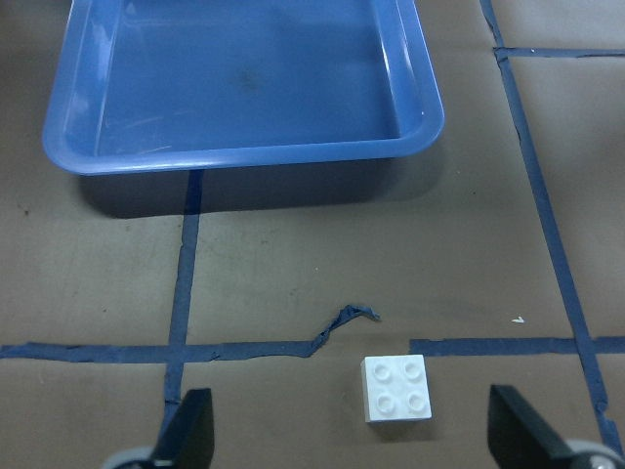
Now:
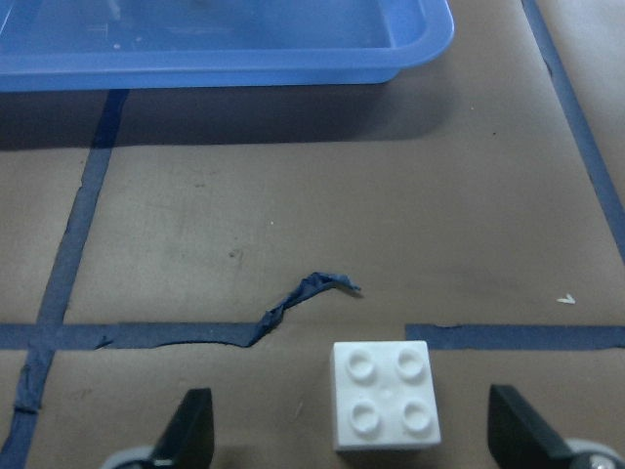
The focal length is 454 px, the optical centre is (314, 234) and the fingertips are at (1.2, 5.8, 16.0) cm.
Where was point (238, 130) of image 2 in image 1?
[288, 197]
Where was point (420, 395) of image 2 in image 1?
[419, 389]
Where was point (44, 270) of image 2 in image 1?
[167, 307]
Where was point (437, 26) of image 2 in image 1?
[431, 120]
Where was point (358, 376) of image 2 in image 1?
[381, 379]
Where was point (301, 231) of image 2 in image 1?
[337, 274]
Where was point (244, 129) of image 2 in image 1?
[292, 196]
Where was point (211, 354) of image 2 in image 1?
[284, 362]
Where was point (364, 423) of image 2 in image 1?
[385, 407]
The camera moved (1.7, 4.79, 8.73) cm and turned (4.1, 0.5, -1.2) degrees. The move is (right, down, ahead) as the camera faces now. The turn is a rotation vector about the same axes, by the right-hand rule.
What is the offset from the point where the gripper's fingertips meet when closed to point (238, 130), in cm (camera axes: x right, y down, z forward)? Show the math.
Match in image 1: (288, 197)
Lens distortion: small
With the camera's turn undone = (288, 197) rotated by (-4.1, -0.5, 1.2) degrees = (285, 229)
Disparity in y = 229 − 130 = 99 px
Pixels from centre = 229 − 234 = -5 px
Depth = (focal length × move down − pixels from centre × move ahead) / disparity = (454 × 4.79 − (-5) × 8.73) / 99 = (2174.66 − (-43.65)) / 99 = 2218.31 / 99 = 22.4 cm
Right of the camera = (x − centre x) × depth / focal length = (238 − 314) × 22.4 / 454 = -3.7 cm
Down from the camera = (y − centre y) × depth / focal length = (130 − 234) × 22.4 / 454 = -5.1 cm
Offset = (right, down, depth) − fingertips = (-3.7, -5.1, 22.4) − (1.2, 5.8, 16.0) = (-4.9, -10.9, 6.4) cm
Is that point where the fingertips would close? no
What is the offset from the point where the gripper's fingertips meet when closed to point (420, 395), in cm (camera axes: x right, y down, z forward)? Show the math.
Match in image 1: (419, 389)
Lens distortion: small
With the camera's turn undone = (419, 389) rotated by (-4.1, -0.5, 1.2) degrees = (414, 428)
Disparity in y = 428 − 395 = 33 px
Pixels from centre = 428 − 234 = 194 px
Depth = (focal length × move down − pixels from centre × move ahead) / disparity = (454 × 4.79 − 194 × 8.73) / 33 = (2174.66 − 1693.62) / 33 = 481.04 / 33 = 14.6 cm
Right of the camera = (x − centre x) × depth / focal length = (420 − 314) × 14.6 / 454 = 3.4 cm
Down from the camera = (y − centre y) × depth / focal length = (395 − 234) × 14.6 / 454 = 5.2 cm
Offset = (right, down, depth) − fingertips = (3.4, 5.2, 14.6) − (1.2, 5.8, 16.0) = (2.2, -0.6, -1.4) cm
Is that point where the fingertips would close? maybe
